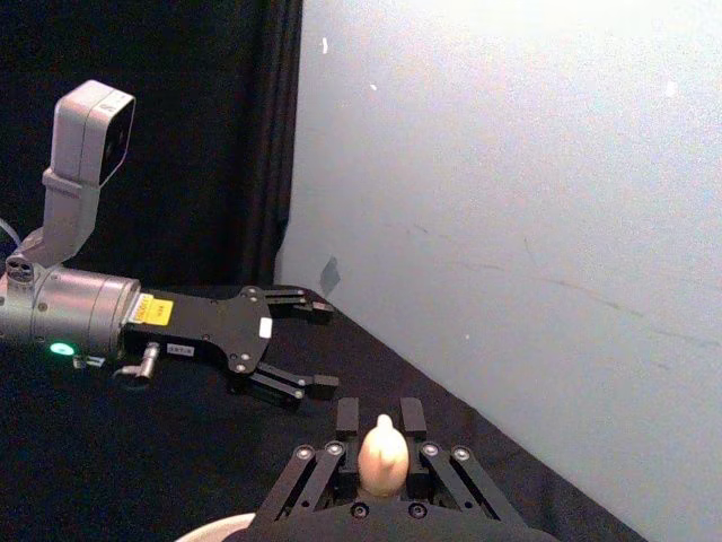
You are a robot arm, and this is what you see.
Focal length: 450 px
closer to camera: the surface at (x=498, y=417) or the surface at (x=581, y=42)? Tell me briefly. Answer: The surface at (x=581, y=42) is nearer the lens.
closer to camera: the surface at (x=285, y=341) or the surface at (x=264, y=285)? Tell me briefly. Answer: The surface at (x=285, y=341) is nearer the lens.
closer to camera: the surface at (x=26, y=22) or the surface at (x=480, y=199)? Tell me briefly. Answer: The surface at (x=480, y=199) is nearer the lens.
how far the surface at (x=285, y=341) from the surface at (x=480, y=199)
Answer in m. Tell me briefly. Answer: Approximately 0.324 m.
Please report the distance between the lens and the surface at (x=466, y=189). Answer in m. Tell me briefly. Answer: It's 0.533 m away.
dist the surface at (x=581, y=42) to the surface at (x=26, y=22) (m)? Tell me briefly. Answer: Estimated: 0.819 m.
